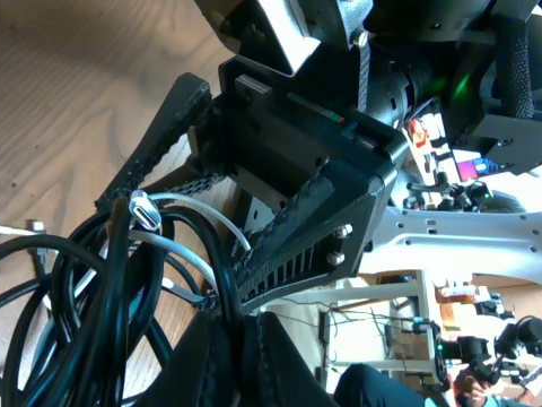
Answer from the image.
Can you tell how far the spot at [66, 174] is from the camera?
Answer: 295 millimeters
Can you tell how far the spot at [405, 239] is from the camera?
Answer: 363 millimeters
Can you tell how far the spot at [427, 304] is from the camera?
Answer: 1515 millimeters
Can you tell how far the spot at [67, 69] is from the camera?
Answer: 316 millimeters
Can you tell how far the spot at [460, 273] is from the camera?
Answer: 367 millimeters
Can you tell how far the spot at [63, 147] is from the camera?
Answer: 297 millimeters
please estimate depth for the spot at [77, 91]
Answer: 321 millimeters
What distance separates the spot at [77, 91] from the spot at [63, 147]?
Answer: 60 millimeters
